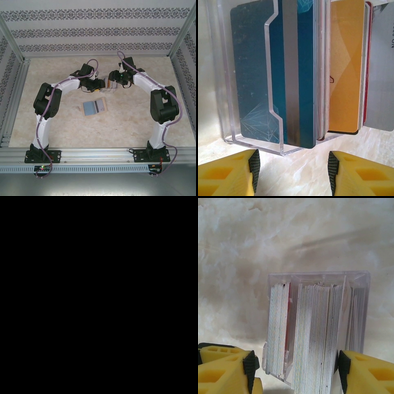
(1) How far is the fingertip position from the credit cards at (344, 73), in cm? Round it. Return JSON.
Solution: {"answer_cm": 6}
